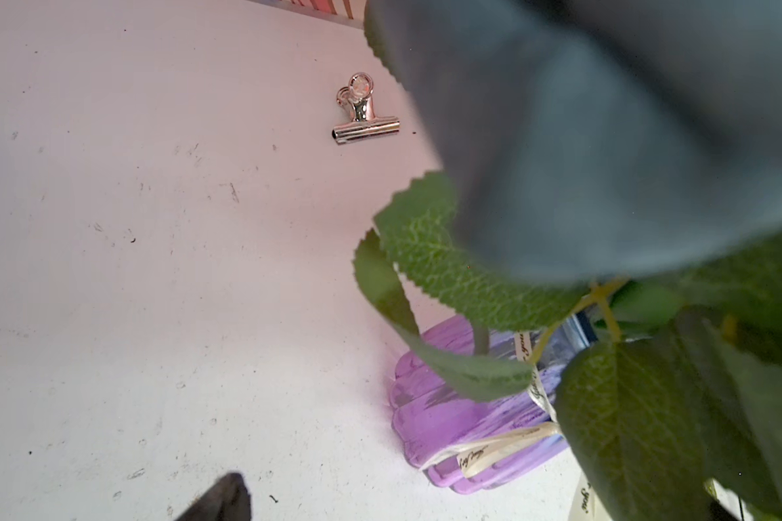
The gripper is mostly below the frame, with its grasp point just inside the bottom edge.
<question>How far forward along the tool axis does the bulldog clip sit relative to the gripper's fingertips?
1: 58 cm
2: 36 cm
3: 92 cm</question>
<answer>2</answer>
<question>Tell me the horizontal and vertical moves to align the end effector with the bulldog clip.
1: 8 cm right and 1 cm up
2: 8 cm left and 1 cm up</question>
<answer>2</answer>
